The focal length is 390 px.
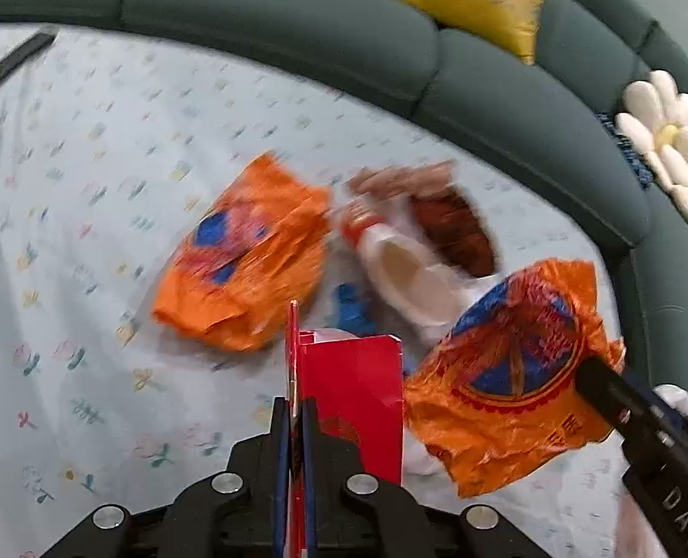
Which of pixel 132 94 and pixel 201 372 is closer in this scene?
pixel 201 372

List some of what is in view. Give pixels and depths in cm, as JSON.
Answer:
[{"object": "dark red scrunchie", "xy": [458, 227], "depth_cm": 25.1}, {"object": "flat red box", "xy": [351, 396], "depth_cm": 13.6}, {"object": "tipped white-and-red paper cup", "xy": [407, 271], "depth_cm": 22.6}, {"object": "blue scrap", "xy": [351, 302], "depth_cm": 23.9}]

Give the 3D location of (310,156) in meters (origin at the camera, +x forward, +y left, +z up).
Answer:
(0.338, 0.029, 0.112)

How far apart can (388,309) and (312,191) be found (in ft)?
0.339

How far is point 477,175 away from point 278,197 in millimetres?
256

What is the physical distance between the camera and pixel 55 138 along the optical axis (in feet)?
0.837

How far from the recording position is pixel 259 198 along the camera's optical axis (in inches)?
10.55

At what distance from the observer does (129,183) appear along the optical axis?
25.8 cm

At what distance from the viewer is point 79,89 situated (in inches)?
11.48

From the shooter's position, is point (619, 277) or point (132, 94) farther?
point (619, 277)

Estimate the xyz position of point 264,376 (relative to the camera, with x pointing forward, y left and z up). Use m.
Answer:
(0.225, 0.047, -0.059)

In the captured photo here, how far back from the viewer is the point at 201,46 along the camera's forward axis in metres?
0.683

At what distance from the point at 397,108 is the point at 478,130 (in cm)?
17.7

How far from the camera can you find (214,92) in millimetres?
345

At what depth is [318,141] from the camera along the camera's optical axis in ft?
1.159

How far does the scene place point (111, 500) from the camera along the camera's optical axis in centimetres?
15.5

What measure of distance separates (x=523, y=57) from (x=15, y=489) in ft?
4.196
